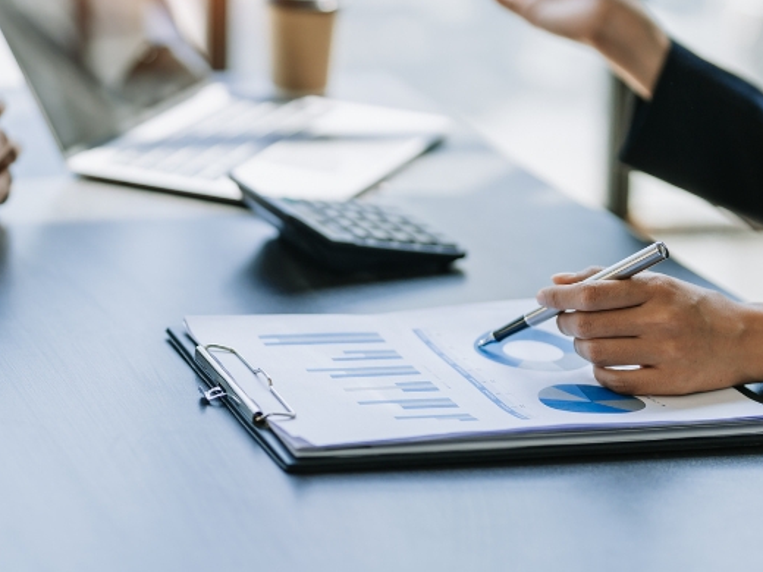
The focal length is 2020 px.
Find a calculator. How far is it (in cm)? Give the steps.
Pixel: (354, 233)
Opposite edges: (245, 204), (462, 257)
Span in pixels = √((462 − 245)² + (257 − 204)²) = 223 px
Real span ≈ 14.6 cm
Depth = focal length × real span ÷ span in pixels = 2020 × 14.6 ÷ 223 = 132.3 cm
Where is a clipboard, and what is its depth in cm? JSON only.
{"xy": [396, 461], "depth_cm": 101.6}
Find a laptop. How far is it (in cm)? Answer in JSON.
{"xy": [157, 72], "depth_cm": 168.5}
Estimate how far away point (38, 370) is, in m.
1.114
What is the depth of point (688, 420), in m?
1.058
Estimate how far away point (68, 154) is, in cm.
152.2
